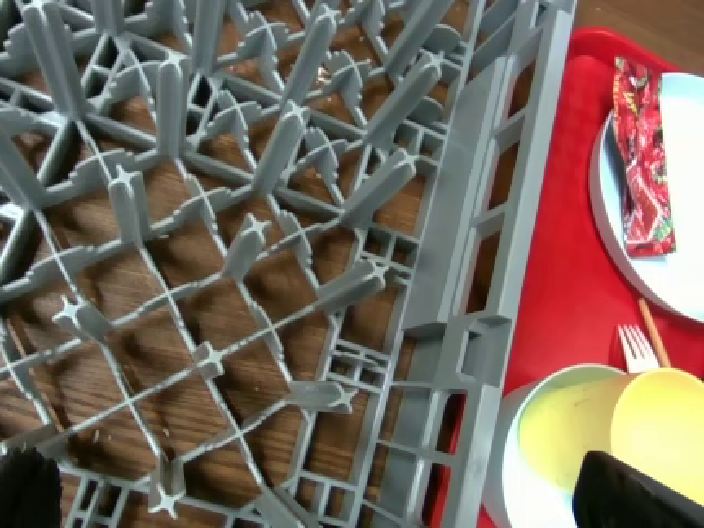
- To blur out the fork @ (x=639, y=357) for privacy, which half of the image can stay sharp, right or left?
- Left
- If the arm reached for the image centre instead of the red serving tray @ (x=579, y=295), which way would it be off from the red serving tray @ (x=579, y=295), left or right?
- Left
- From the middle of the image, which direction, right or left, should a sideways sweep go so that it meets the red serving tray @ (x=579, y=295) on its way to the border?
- Right
